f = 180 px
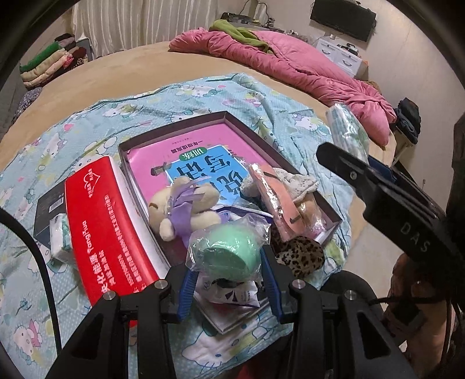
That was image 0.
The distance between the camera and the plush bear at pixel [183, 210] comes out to 15 centimeters.
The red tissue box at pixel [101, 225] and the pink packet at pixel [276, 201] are 17 centimeters apart.
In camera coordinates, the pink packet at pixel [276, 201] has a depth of 19 centimeters.
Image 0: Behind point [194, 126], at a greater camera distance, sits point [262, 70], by 30 centimeters.
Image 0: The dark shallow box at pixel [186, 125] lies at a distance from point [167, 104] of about 16 centimeters.
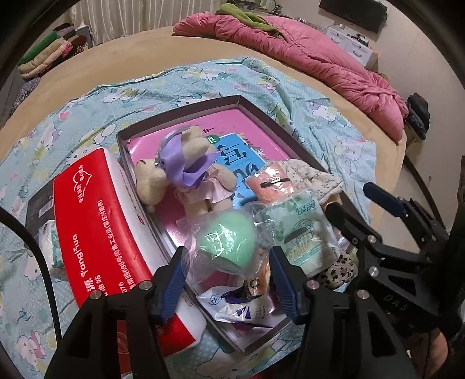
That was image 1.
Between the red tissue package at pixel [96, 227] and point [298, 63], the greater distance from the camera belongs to point [298, 63].
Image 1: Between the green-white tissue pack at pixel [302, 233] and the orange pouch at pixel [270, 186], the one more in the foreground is the green-white tissue pack.
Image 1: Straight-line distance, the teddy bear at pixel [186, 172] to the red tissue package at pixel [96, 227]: 9 centimeters.
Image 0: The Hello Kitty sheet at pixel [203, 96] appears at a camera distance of 42 centimeters.
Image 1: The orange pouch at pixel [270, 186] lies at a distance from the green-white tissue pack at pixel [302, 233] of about 6 centimeters.
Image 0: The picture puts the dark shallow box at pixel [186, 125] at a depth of 31 centimeters.
